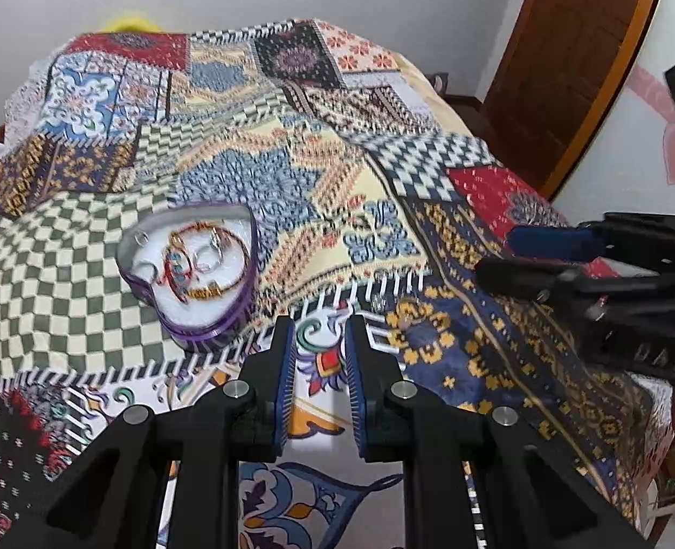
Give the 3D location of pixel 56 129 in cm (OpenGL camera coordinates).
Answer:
(-35.5, 17.3, -27.4)

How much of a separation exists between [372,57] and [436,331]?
0.593 m

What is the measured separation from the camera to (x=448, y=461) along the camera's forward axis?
2.27 inches

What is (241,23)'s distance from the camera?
39.44 inches

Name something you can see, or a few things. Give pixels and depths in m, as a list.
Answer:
- bed (68, 284): 0.189 m
- box (192, 273): 0.196 m

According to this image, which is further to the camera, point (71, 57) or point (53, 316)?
point (71, 57)

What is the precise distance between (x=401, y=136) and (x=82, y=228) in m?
0.336

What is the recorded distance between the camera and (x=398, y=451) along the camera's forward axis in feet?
0.226

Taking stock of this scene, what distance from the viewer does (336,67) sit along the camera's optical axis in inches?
21.17

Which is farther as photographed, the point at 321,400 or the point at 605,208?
the point at 605,208

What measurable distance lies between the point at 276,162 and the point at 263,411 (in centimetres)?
24.9

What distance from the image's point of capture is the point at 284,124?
1.043 ft

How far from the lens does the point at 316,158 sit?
0.288 m

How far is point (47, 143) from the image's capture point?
0.260 m

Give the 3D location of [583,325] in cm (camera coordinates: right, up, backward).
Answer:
(8.3, -1.9, -8.8)

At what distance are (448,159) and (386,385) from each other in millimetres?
313

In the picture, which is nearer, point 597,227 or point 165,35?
point 597,227

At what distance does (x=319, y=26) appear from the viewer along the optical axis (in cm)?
57.5
